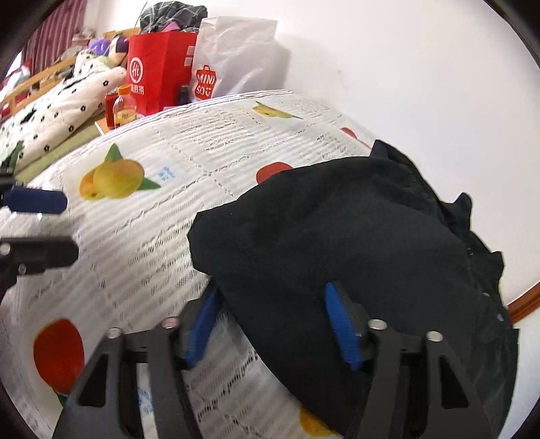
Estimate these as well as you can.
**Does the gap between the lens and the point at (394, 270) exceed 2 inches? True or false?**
true

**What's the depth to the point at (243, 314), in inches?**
4.1 inches

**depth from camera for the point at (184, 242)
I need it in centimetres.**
14.1 centimetres

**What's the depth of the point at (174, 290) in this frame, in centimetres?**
11.9 centimetres

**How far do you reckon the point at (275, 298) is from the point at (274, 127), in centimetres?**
24.0 centimetres

